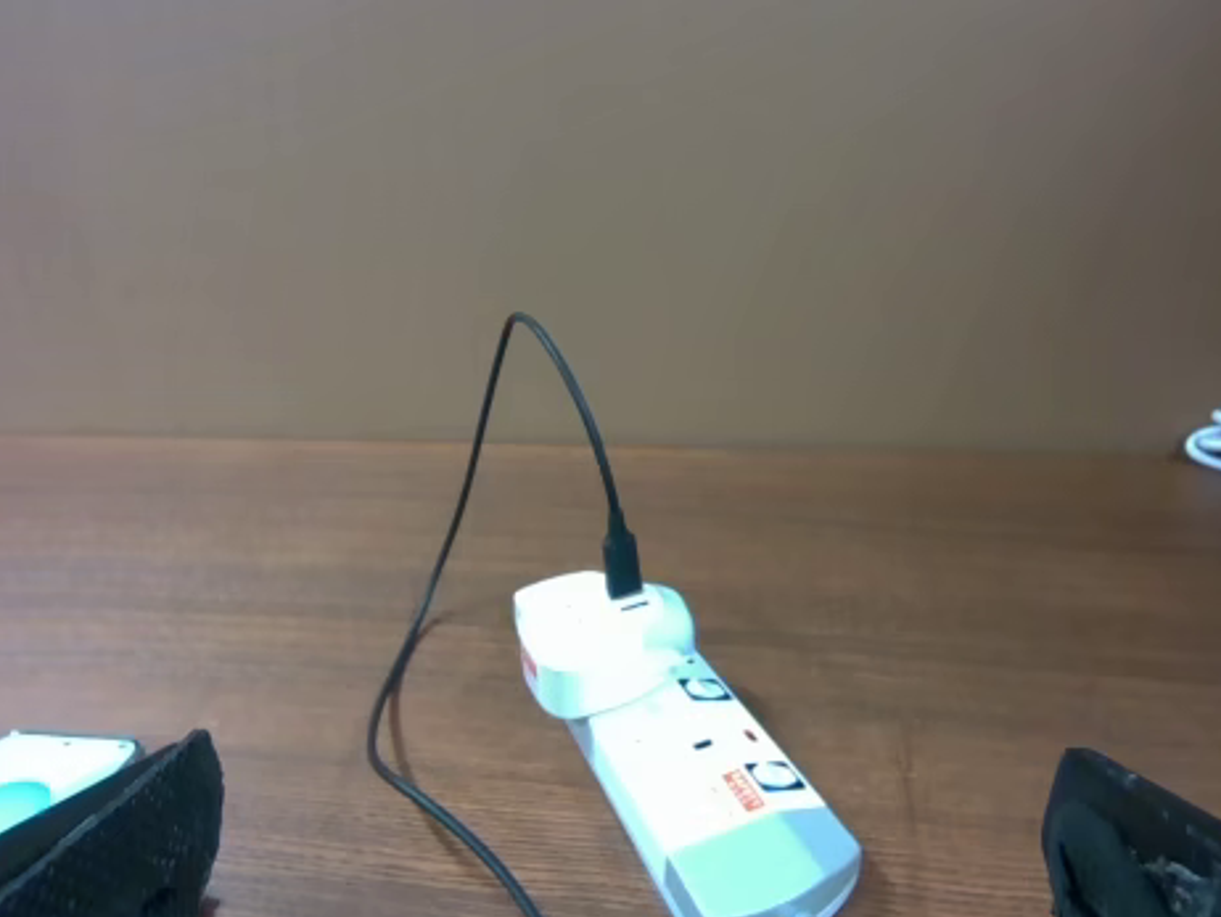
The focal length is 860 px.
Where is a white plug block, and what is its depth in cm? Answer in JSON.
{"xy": [603, 646], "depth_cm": 33.6}
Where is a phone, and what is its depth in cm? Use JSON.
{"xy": [35, 767], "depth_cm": 34.7}
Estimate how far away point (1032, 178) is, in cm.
54.6
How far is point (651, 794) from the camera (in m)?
0.308
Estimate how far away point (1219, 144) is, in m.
0.525
